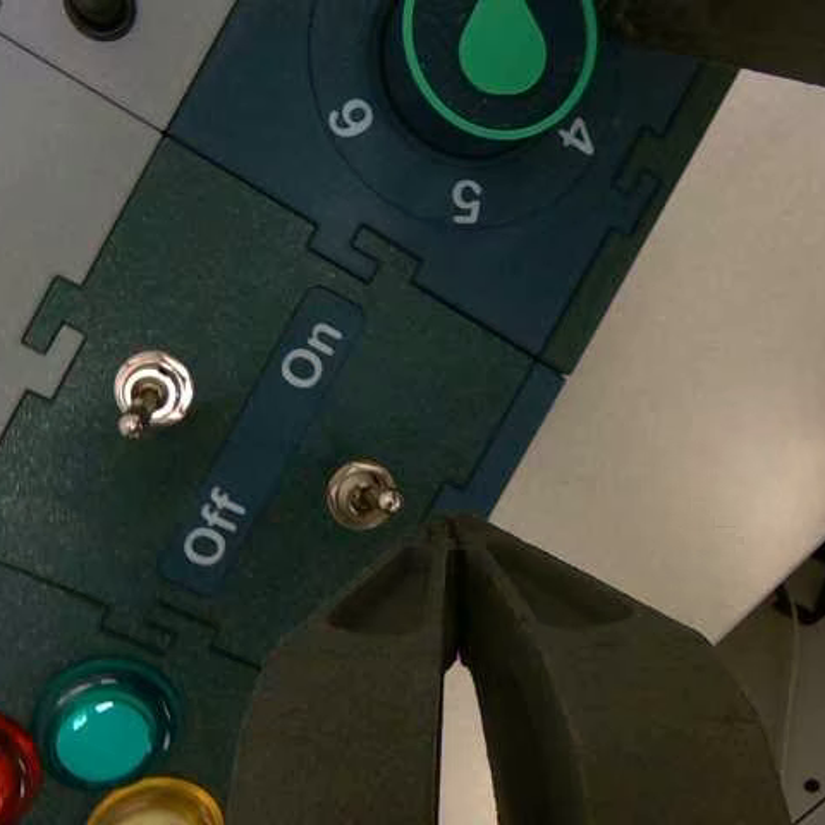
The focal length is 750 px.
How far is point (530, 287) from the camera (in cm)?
18.1
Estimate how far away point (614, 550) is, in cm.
29.9
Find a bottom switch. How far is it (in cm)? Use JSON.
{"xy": [365, 499], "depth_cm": 17.8}
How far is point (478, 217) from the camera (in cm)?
17.5
